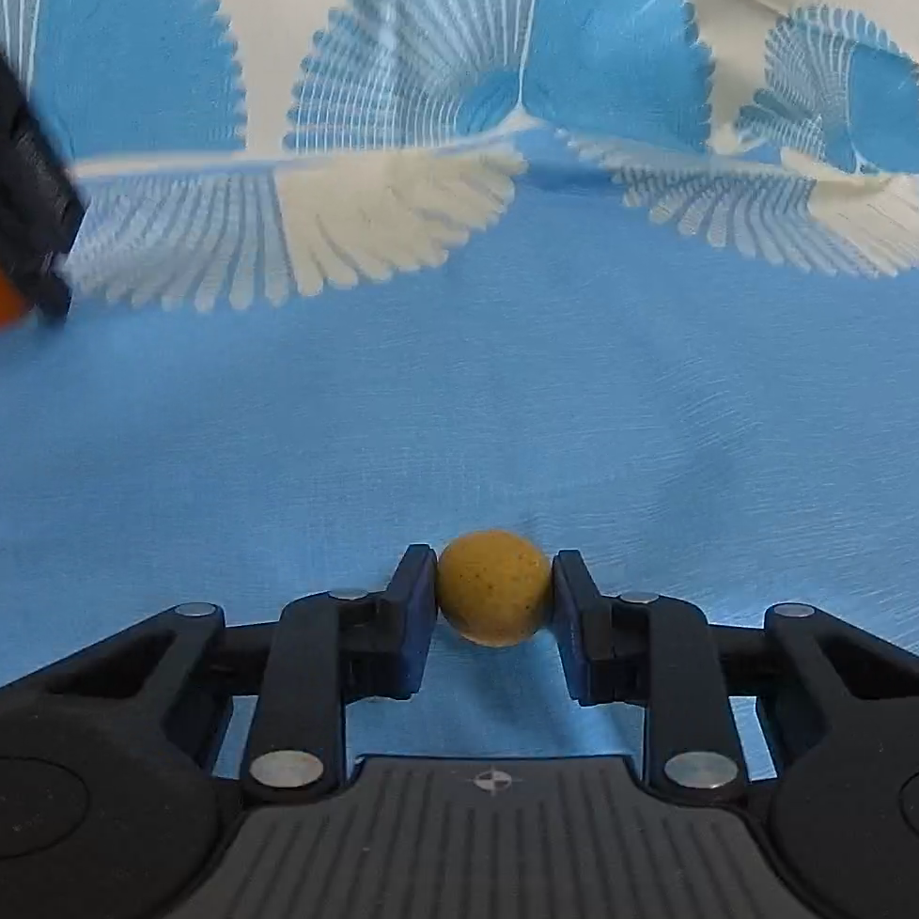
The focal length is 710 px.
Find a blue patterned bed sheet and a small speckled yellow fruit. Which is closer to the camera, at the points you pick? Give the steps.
Blue patterned bed sheet: at (830, 358), depth ≈ 25.7 cm
Small speckled yellow fruit: at (490, 574), depth ≈ 12.7 cm
Depths: 12.7 < 25.7
Closer to the camera: small speckled yellow fruit
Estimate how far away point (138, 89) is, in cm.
33.0
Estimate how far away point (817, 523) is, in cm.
18.3
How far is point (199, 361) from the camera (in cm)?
22.5
